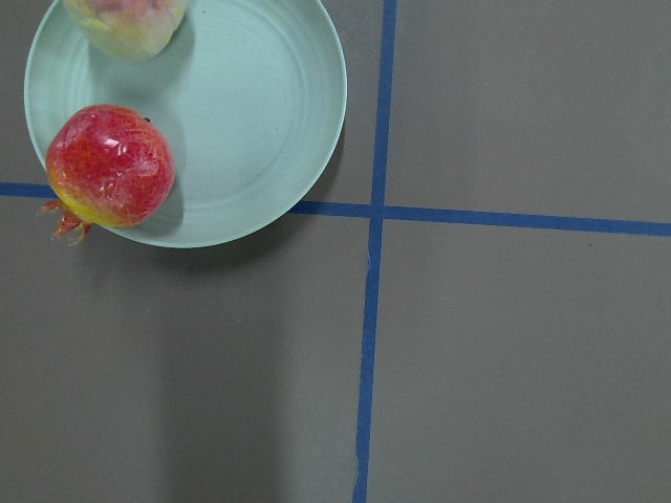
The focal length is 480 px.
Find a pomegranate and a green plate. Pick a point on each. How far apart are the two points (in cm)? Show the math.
Pomegranate: at (110, 167), depth ≈ 29.6 cm
Green plate: at (243, 93), depth ≈ 37.2 cm
Gap across the image ≈ 9.7 cm
Depth gap = 37.2 - 29.6 = 7.6 cm
Total distance = sqrt(gap across the image^2 + depth gap^2) = sqrt(9.7^2 + 7.6^2) = 12.3 cm
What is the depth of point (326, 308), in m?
0.373
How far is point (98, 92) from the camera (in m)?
0.368
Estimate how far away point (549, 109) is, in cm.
38.1
